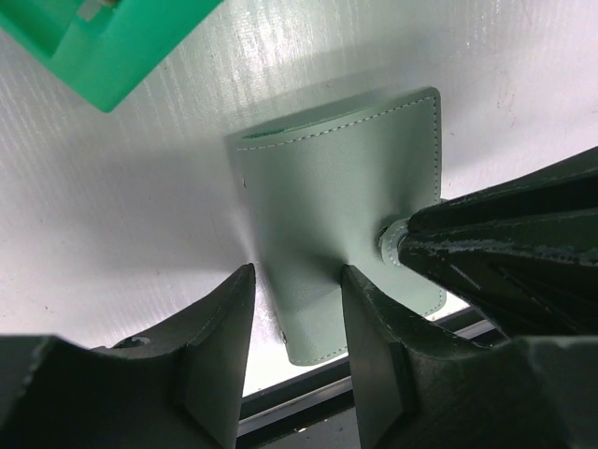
How far does the holder at (341,196) lie from the point of view of this shot?
Options: 24.8 centimeters | 14.2 centimeters | 8.1 centimeters | 43.5 centimeters
Answer:
14.2 centimeters
In this picture, how far from the camera is the spot at (284,170)?
Options: 13.2 centimeters | 7.4 centimeters
Answer:
13.2 centimeters
What distance is the spot at (177,168) from the camera at?
Options: 25.1 centimeters | 6.7 centimeters | 13.0 centimeters
Answer:
13.0 centimeters
How far back from the lens is the spot at (404,91)?
Options: 14.1 centimeters | 7.2 centimeters | 3.7 centimeters
Answer:
14.1 centimeters
Distance between the holder at (341,196) and the spot at (284,170) please
Options: 0.8 centimeters | 1.4 centimeters | 0.5 centimeters | 2.5 centimeters
Answer:
2.5 centimeters
What's the distance from my viewpoint to the spot at (194,417)?
Options: 6.7 centimeters | 4.8 centimeters
Answer:
6.7 centimeters
